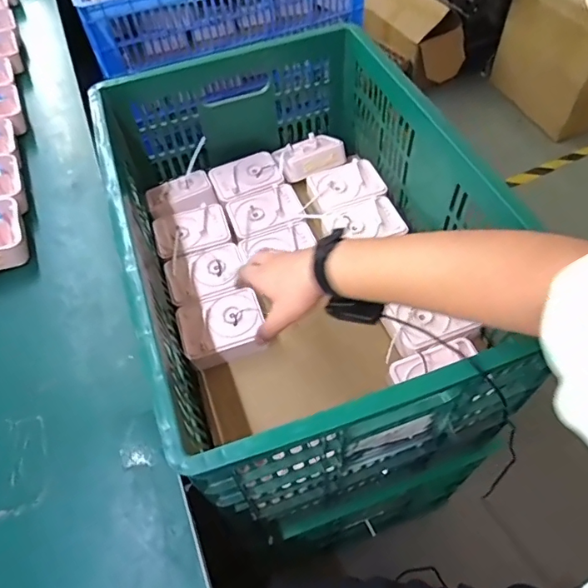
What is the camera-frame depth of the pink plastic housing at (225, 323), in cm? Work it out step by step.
Opposite edges: (181, 341), (263, 315)
True size across the line of sight ≈ 12.9 cm
Size in pixels = √((263 - 181)² + (341 - 315)²) = 86 px
Focal length ≈ 490 px
Distance = focal length × true size / size in pixels = 490 × 12.9 / 86 = 73.5 cm
